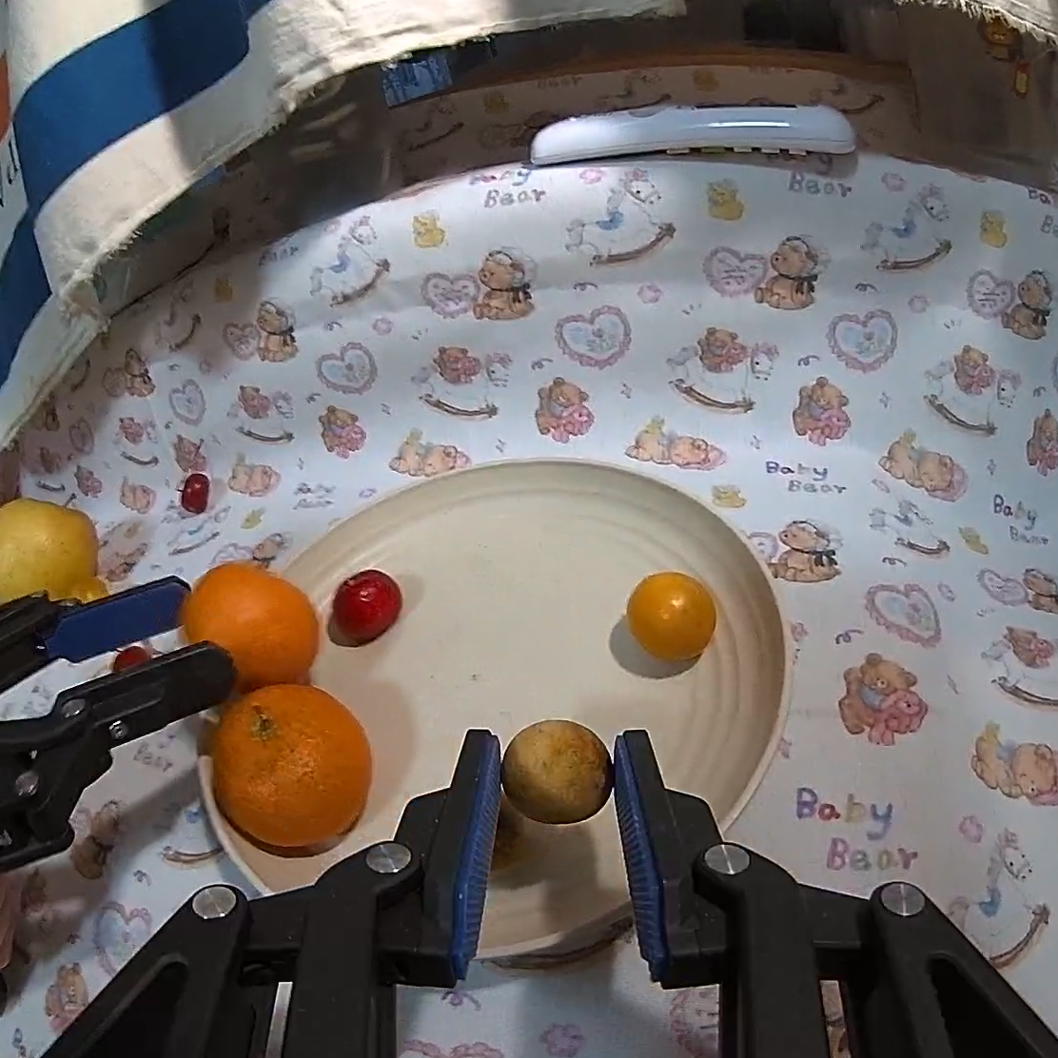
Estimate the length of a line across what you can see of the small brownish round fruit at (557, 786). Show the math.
Physical size ≈ 2.2 cm
Edges: (557, 719), (557, 825)
Size in pixels = 825 - 719 = 106 px
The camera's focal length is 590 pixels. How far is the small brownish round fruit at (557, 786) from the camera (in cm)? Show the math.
Depth = focal length * physical size / size in pixels = 590 * 2.2 / 106 = 12.2 cm
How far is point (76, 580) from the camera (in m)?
0.270
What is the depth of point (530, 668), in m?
0.194
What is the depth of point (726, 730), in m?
0.159
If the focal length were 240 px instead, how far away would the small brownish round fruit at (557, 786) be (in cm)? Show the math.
Depth = focal length * physical size / size in pixels = 240 * 2.2 / 106 = 5.0 cm
